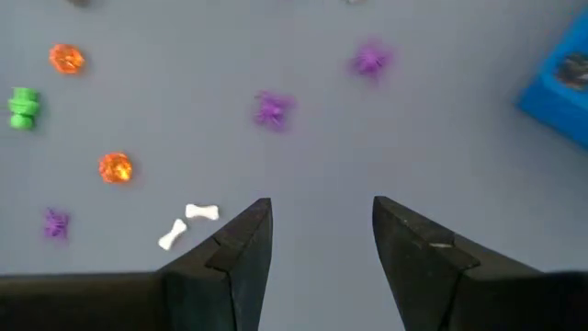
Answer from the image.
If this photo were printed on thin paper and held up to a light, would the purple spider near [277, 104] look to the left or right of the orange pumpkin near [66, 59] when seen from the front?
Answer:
right
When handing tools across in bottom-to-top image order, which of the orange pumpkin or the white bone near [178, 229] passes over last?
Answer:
the orange pumpkin
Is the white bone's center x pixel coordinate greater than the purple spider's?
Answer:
no
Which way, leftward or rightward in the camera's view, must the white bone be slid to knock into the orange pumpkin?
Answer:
leftward
